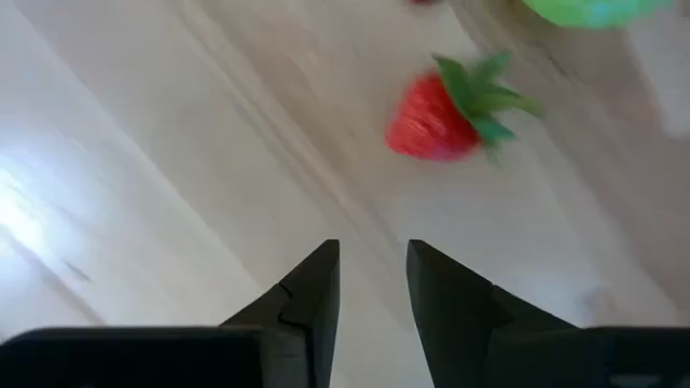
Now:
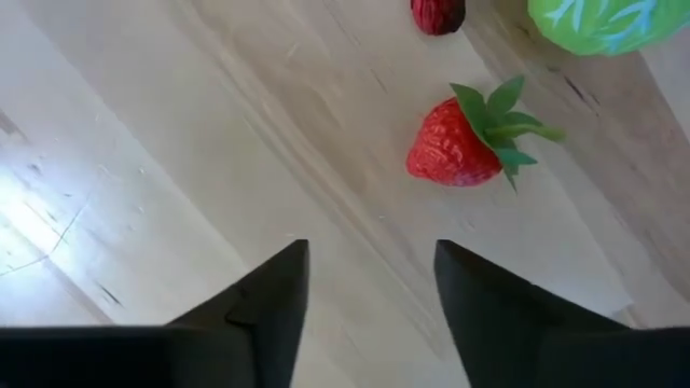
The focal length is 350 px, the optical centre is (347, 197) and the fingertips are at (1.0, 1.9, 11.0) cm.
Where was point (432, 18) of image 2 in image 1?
out of view
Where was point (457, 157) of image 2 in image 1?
[439, 131]
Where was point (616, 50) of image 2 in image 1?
[597, 20]
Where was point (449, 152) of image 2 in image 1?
[430, 126]
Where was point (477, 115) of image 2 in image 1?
[458, 89]
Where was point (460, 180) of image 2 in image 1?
[441, 154]
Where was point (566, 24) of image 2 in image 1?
out of view
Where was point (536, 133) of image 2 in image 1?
[516, 106]
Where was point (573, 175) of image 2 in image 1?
[551, 152]
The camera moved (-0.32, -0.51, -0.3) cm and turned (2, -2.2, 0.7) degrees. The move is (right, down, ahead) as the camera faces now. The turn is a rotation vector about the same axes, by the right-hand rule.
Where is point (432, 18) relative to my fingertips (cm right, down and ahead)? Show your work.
Match in image 1: out of view, so can't triangulate
Estimated depth ≈ 11.5 cm
Right of the camera = (x - centre x) × depth / focal length = (432 - 347) × 11.5 / 350 = 2.8 cm
Down from the camera = (y - centre y) × depth / focal length = (18 - 197) × 11.5 / 350 = -5.9 cm
From the fingertips = (right, down, depth) - fingertips = (2.8, -5.9, 11.5) - (1.0, 1.9, 11.0) = (1.8, -7.8, 0.5) cm
Would closing now pinch that exact spot? no
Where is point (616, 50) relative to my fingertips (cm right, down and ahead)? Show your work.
Match in image 1: (597, 20)
Lens distortion: small
Without the rotation = (597, 20) rotated by (-2, 2.2, -0.7) degrees = (611, 27)
Shift in y = 27 - 50 = -23 px
Pixels from centre = 27 - 197 = -170 px
Depth = (focal length × move down - pixels from centre × move ahead) / shift = (350 × (-0.51) - (-170) × (-0.3)) / (-23) = (-178.5 - 51) / (-23) = -229.5 / (-23) = 10.0 cm
Right of the camera = (x - centre x) × depth / focal length = (616 - 347) × 10.0 / 350 = 7.7 cm
Down from the camera = (y - centre y) × depth / focal length = (50 - 197) × 10.0 / 350 = -4.2 cm
From the fingertips = (right, down, depth) - fingertips = (7.7, -4.2, 10.0) - (1.0, 1.9, 11.0) = (6.7, -6.1, -1.0) cm
Would closing now pinch that exact spot? no
